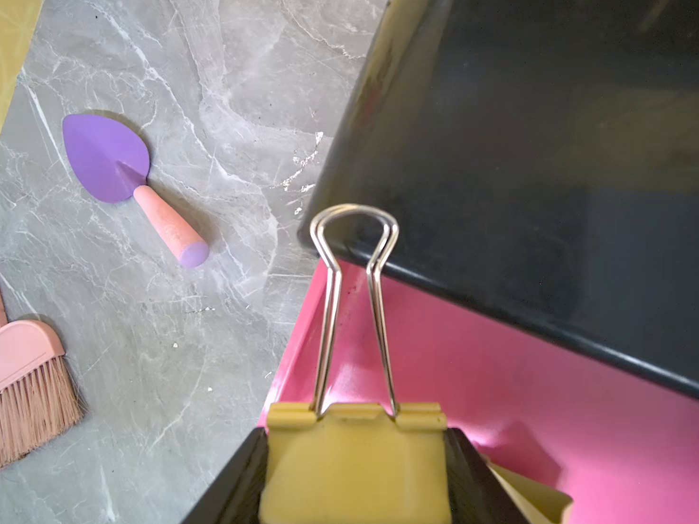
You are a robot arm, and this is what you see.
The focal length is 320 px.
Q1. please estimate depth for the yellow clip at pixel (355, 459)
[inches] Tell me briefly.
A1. Measured from the camera, the yellow clip at pixel (355, 459) is 3 inches away.

